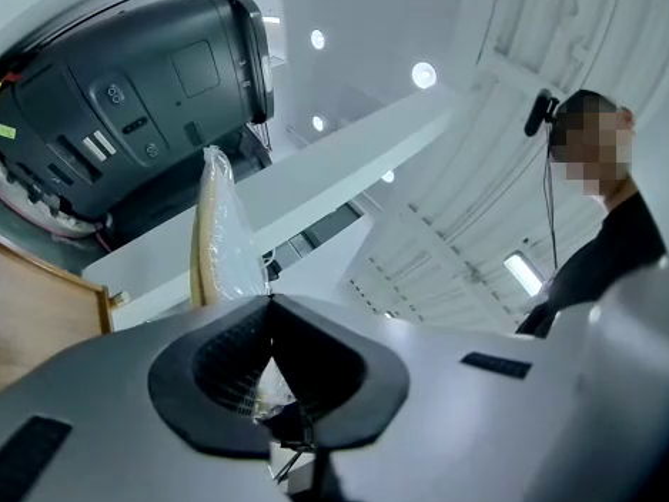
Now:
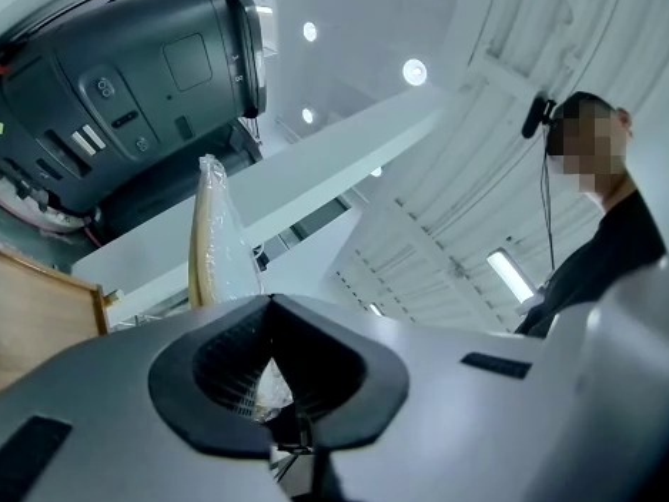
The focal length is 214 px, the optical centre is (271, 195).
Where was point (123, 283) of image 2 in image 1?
[130, 286]
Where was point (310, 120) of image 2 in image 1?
[321, 128]
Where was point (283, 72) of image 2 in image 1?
[292, 80]
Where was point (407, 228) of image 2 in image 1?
[421, 234]
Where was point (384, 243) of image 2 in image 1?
[398, 249]
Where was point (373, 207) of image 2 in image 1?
[386, 213]
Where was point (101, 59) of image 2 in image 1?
[111, 66]
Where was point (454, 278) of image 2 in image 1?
[470, 284]
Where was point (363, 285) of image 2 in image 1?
[377, 294]
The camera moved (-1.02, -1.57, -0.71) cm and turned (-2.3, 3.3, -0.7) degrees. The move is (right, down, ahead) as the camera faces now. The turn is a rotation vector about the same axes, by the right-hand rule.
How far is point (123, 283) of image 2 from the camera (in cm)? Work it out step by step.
In image 1: (130, 286)
Lens distortion: too large to triangulate
Estimated depth ~ 64.2 cm
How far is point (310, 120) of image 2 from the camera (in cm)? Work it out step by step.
In image 1: (321, 128)
Lens distortion: small
With the camera's turn undone = (321, 128) rotated by (2.3, -3.3, 0.7) degrees = (310, 120)
Parallax in x = 310 - 310 = 0 px, too small to triangulate
Estimated depth ~ 538.1 cm
